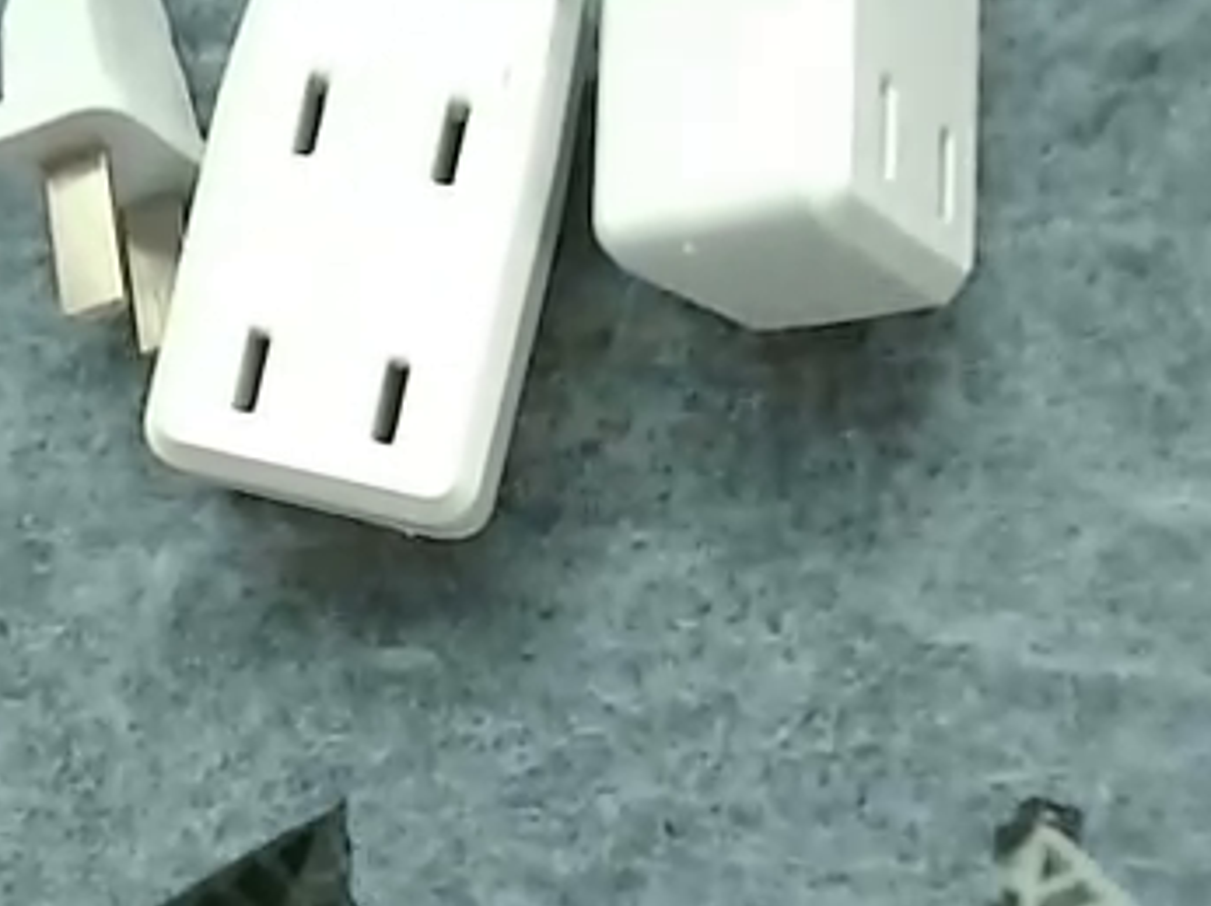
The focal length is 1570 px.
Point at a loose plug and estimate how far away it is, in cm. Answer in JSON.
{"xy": [96, 117], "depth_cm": 13.3}
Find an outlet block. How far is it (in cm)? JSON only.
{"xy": [358, 229], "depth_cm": 13.0}
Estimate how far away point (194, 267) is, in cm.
13.2
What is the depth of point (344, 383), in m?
0.130
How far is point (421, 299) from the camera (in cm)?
12.9
